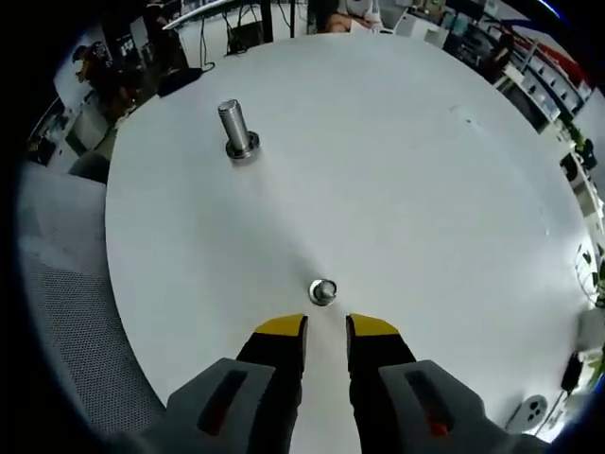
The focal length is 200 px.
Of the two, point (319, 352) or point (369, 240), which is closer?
point (319, 352)

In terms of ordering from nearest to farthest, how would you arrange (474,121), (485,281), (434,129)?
(485,281) → (434,129) → (474,121)

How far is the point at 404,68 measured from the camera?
0.30m

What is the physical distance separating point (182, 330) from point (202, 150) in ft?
0.62

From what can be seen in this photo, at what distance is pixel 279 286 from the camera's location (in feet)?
0.48

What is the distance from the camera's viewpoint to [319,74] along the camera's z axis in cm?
25.8

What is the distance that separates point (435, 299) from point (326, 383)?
11.5cm

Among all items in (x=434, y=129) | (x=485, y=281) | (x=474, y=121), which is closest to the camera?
(x=485, y=281)

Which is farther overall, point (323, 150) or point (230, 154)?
point (323, 150)

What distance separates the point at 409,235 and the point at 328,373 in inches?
5.25

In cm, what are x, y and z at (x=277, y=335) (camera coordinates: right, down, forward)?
(-1.8, 4.9, 8.0)

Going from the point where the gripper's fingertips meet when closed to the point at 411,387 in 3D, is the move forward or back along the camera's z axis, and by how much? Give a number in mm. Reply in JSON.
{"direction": "back", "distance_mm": 88}

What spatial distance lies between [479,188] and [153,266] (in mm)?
382

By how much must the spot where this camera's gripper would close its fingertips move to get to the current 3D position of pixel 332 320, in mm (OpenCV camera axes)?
(0, 14, 11)

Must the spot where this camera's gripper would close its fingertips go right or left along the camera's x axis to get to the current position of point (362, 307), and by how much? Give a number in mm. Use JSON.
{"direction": "right", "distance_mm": 23}

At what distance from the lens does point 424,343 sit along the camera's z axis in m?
0.13

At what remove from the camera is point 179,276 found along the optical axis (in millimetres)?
142

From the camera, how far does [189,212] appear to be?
0.538 feet

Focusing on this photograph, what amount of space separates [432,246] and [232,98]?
0.32 m

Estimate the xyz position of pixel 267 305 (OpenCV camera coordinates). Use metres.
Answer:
(-0.038, 0.058, 0.140)

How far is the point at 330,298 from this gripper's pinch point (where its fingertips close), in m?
0.01

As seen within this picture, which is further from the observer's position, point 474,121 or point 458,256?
point 474,121

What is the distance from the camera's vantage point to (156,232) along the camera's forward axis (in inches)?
6.11

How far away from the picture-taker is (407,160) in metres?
0.20

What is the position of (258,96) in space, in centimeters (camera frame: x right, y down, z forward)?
(-8.3, -18.4, 22.9)

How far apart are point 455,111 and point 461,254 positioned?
281mm

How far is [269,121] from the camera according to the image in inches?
8.19
